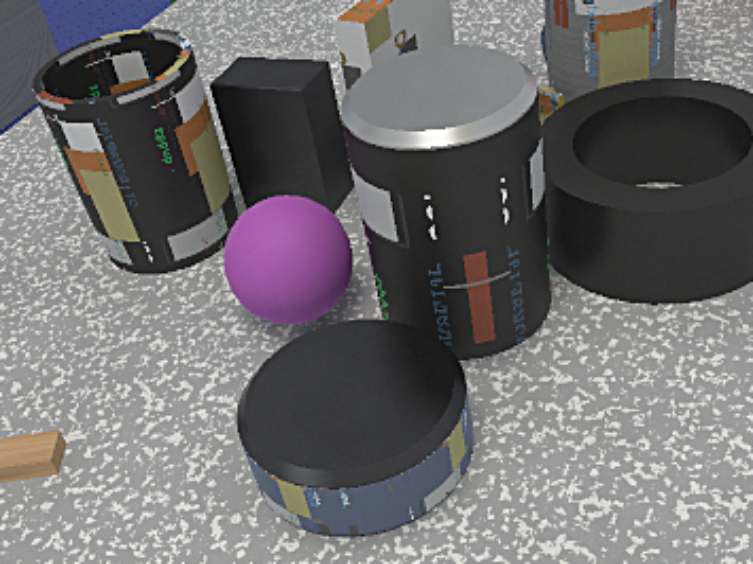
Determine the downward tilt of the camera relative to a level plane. 37°.
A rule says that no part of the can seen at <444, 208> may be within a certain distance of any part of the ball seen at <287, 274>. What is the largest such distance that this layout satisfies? 1 centimeter.
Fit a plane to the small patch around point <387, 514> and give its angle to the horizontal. 90°.
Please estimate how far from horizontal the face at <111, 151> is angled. 90°.
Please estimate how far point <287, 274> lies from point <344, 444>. 10 centimeters.
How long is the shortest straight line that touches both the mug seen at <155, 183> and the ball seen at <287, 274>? 4 centimeters.
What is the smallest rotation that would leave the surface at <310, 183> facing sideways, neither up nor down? 1°.
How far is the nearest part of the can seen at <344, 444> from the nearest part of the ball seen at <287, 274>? 3 centimeters.
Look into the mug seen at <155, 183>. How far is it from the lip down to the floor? 9 centimeters.
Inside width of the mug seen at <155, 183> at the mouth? 7 centimeters.
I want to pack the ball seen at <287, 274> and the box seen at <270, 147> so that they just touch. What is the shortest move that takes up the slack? 4 centimeters.
